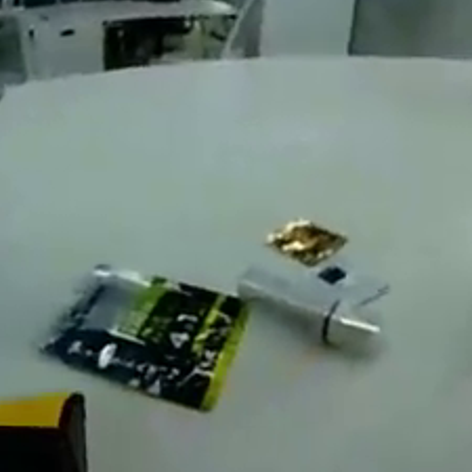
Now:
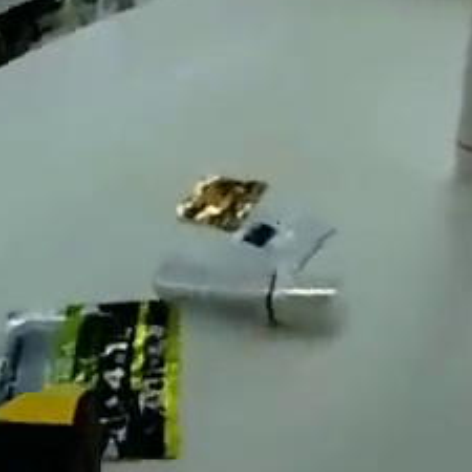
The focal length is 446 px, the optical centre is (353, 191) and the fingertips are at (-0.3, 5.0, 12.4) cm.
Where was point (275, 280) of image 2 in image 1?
[336, 308]
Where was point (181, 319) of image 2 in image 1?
[249, 316]
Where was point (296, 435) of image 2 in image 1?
[317, 425]
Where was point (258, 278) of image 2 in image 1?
[323, 304]
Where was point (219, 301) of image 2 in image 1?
[288, 309]
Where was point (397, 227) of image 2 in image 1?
[445, 300]
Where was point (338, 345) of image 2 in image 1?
[373, 371]
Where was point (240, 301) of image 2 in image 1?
[306, 314]
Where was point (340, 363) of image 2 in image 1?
[371, 385]
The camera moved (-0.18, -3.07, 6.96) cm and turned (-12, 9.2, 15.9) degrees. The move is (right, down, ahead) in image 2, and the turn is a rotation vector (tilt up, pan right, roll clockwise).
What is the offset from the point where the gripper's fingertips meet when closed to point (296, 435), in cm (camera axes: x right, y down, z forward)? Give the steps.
In image 1: (317, 425)
Lens distortion: noticeable, but triangulation still works here
Without the rotation = (317, 425) rotated by (12, -9.2, -15.9) degrees = (300, 330)
Disparity in y = 330 - 435 = -105 px
Pixels from centre = 330 - 191 = 139 px
Depth = (focal length * move down - pixels from centre * move ahead) / disparity = (446 * (-3.07) - 139 * 6.96) / (-105) = (-1369.22 - 967.44) / (-105) = -2336.66 / (-105) = 22.3 cm
Right of the camera ~ -3.2 cm
Down from the camera ~ 13.7 cm
From the fingertips = (right, down, depth) - fingertips = (-3.2, 13.7, 22.3) - (-0.3, 5.0, 12.4) = (-2.9, 8.7, 9.9) cm
If I closed now, would that point be between the fingertips? no
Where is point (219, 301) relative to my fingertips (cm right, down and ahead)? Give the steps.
In image 1: (288, 309)
Lens distortion: small
Without the rotation = (288, 309) rotated by (12, -9.2, -15.9) degrees = (239, 239)
Disparity in y = 239 - 301 = -62 px
Pixels from centre = 239 - 191 = 48 px
Depth = (focal length * move down - pixels from centre * move ahead) / disparity = (446 * (-3.07) - 48 * 6.96) / (-62) = (-1369.22 - 334.08) / (-62) = -1703.3 / (-62) = 27.5 cm
Right of the camera ~ -8.7 cm
Down from the camera ~ 7.1 cm
From the fingertips = (right, down, depth) - fingertips = (-8.7, 7.1, 27.5) - (-0.3, 5.0, 12.4) = (-8.4, 2.1, 15.1) cm
If I closed now, would that point be between the fingertips? no
